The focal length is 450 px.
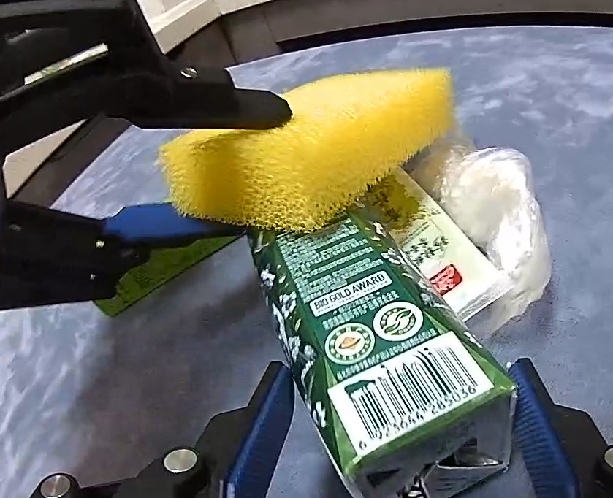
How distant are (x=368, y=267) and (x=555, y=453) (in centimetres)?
7.1

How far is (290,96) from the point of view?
0.192 meters

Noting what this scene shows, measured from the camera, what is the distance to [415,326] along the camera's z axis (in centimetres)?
10.5

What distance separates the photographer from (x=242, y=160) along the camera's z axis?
14.8 cm

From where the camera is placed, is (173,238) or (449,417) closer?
(449,417)

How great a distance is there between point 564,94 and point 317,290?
8.73 inches

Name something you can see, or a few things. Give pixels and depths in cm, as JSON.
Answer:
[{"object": "carton", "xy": [391, 345], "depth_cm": 10.4}]

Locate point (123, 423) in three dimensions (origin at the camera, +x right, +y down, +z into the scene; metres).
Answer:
(-0.092, 0.082, 0.196)

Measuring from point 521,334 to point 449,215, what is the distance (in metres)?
0.061

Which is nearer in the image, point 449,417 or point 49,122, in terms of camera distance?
point 449,417

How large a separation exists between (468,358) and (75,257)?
0.154 metres

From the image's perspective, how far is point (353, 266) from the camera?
129 millimetres

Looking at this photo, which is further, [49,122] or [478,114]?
[478,114]

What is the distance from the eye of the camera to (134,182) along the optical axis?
0.399 meters

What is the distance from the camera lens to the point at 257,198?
0.496 ft

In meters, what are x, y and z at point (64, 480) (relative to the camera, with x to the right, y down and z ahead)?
(-0.050, 0.043, 0.071)

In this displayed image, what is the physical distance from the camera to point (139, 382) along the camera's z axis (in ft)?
0.692

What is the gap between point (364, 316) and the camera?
113 mm
